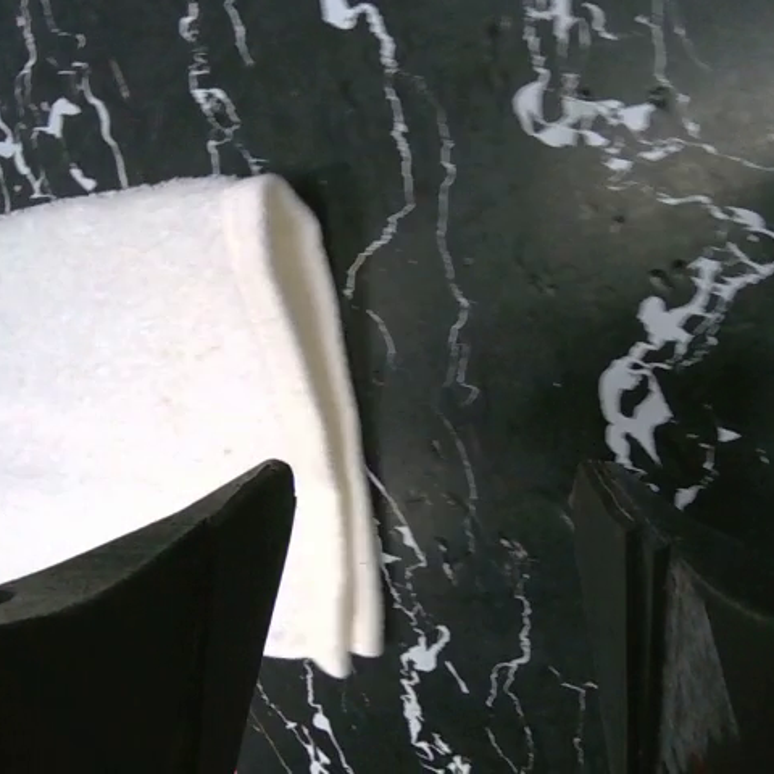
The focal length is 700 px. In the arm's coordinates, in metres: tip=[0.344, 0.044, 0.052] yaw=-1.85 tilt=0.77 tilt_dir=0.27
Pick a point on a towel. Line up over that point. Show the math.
Towel: at (58, 362)
Where the gripper would land: (505, 425)
Error right in the image ≈ -0.160 m
Error up in the image ≈ 0.005 m
Image right, in the arm's axes = (cos(yaw), sin(yaw)) = (cos(-1.85), sin(-1.85)) = (-0.276, -0.961)
Image up, in the arm's axes = (-sin(yaw), cos(yaw)) = (0.961, -0.276)
Move = error right · image right + error up · image up = -0.160 · (-0.276, -0.961) + 0.005 · (0.961, -0.276) = (0.049, 0.152) m
Goal = tip + move = (0.344, 0.044) + (0.049, 0.152) = (0.393, 0.196) m
Distance to move = √(0.049² + 0.152²) = 0.160 m
Lined up before moving (within 0.02 m)? 0.160 ≥ 0.02, so no
